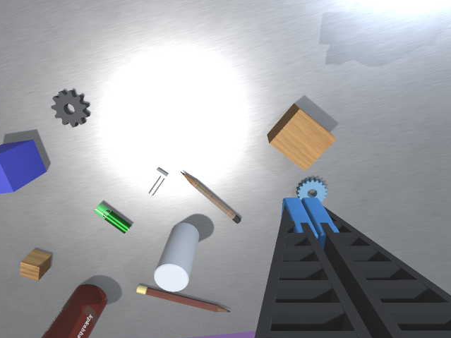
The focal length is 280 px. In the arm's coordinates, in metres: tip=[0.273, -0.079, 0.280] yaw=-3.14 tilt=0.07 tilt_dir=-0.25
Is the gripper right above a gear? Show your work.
Gear: at (310, 185)
Going straight down, the gripper lands at: (265, 112)
Gap right in the image: about 0.057 m
Gap up in the image: about -0.086 m
Image right, in the arm's axes = (cos(yaw), sin(yaw)) = (cos(-3.14), sin(-3.14)) = (-1.000, -0.002)
Image up, in the arm's axes = (-sin(yaw), cos(yaw)) = (0.002, -1.000)
Move = gap right * image right + gap up * image up = 0.057 * (-1.000, -0.002) + (-0.086) * (0.002, -1.000) = (-0.057, 0.086) m
Target = tip + move = (0.273, -0.079) + (-0.057, 0.086) = (0.216, 0.007) m
Distance to move = sqrt((-0.057)^2 + 0.086^2) = 0.103 m
Lined up (within 0.02 m)? 0.103 >= 0.02, so no
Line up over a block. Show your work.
Block: at (300, 137)
Going straight down, the gripper lands at: (265, 112)
Gap right in the image: about 0.034 m
Gap up in the image: about -0.019 m
Image right, in the arm's axes = (cos(yaw), sin(yaw)) = (cos(-3.14), sin(-3.14)) = (-1.000, -0.002)
Image up, in the arm's axes = (-sin(yaw), cos(yaw)) = (0.002, -1.000)
Move = gap right * image right + gap up * image up = 0.034 * (-1.000, -0.002) + (-0.019) * (0.002, -1.000) = (-0.034, 0.019) m
Target = tip + move = (0.273, -0.079) + (-0.034, 0.019) = (0.239, -0.060) m
Distance to move = sqrt((-0.034)^2 + 0.019^2) = 0.039 m
Lined up before the move (within 0.02 m)? 0.039 >= 0.02, so no
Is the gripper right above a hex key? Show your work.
Hex key: at (158, 181)
Going straight down, the gripper lands at: (265, 112)
Gap right in the image: about -0.128 m
Gap up in the image: about -0.088 m
Image right, in the arm's axes = (cos(yaw), sin(yaw)) = (cos(-3.14), sin(-3.14)) = (-1.000, -0.002)
Image up, in the arm's axes = (-sin(yaw), cos(yaw)) = (0.002, -1.000)
Move = gap right * image right + gap up * image up = -0.128 * (-1.000, -0.002) + (-0.088) * (0.002, -1.000) = (0.128, 0.088) m
Target = tip + move = (0.273, -0.079) + (0.128, 0.088) = (0.401, 0.009) m
Distance to move = sqrt(0.128^2 + 0.088^2) = 0.155 m
Lined up (within 0.02 m)? 0.155 >= 0.02, so no
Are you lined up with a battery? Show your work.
Battery: at (112, 218)
Going straight down, the gripper lands at: (265, 112)
Gap right in the image: about -0.192 m
Gap up in the image: about -0.140 m
Image right, in the arm's axes = (cos(yaw), sin(yaw)) = (cos(-3.14), sin(-3.14)) = (-1.000, -0.002)
Image up, in the arm's axes = (-sin(yaw), cos(yaw)) = (0.002, -1.000)
Move = gap right * image right + gap up * image up = -0.192 * (-1.000, -0.002) + (-0.140) * (0.002, -1.000) = (0.192, 0.140) m
Target = tip + move = (0.273, -0.079) + (0.192, 0.140) = (0.465, 0.061) m
Distance to move = sqrt(0.192^2 + 0.140^2) = 0.238 m
Lined up (within 0.02 m)? 0.238 >= 0.02, so no
